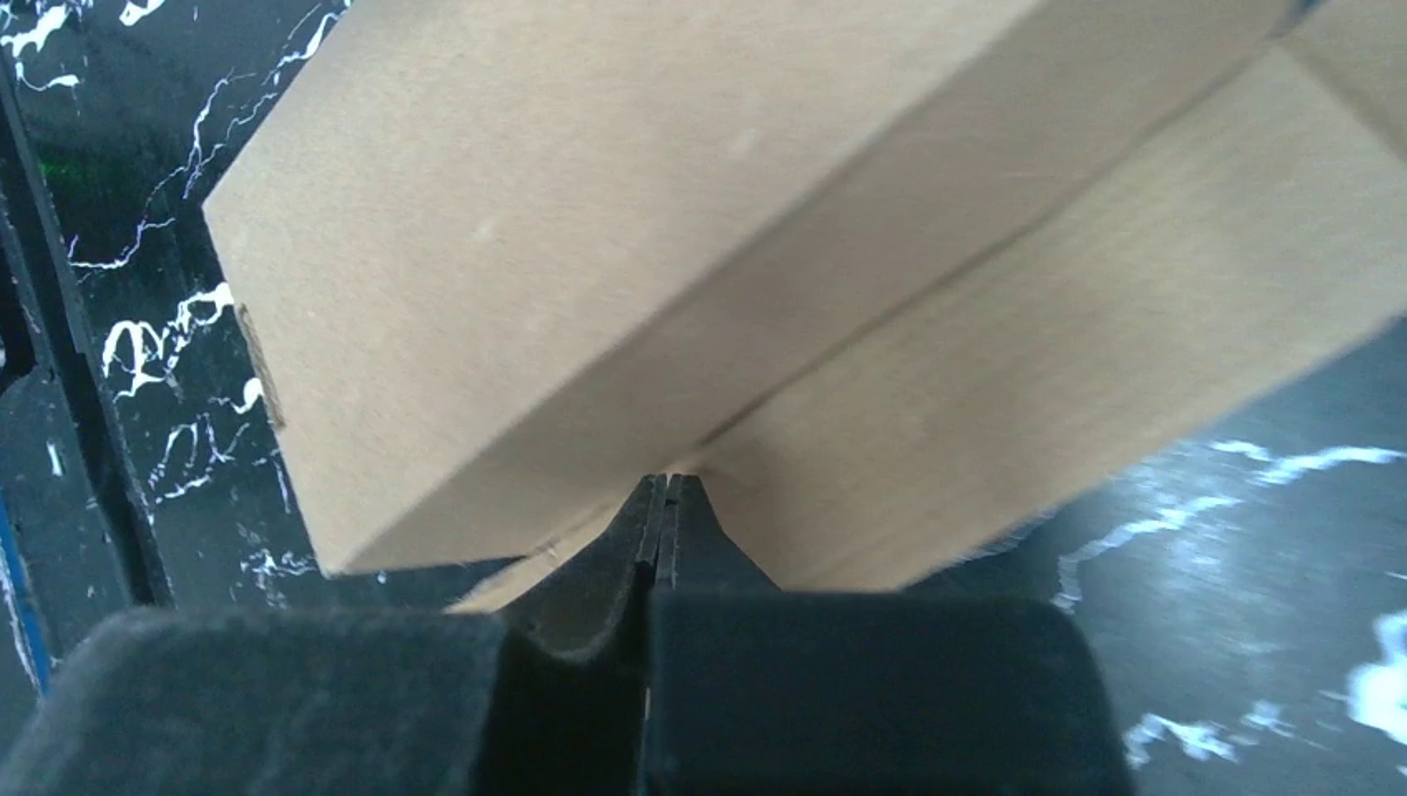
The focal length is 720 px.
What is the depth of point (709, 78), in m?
0.096
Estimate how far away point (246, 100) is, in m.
0.222
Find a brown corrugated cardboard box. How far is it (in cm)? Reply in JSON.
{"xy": [573, 208], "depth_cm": 10.6}
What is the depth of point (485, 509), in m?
0.136
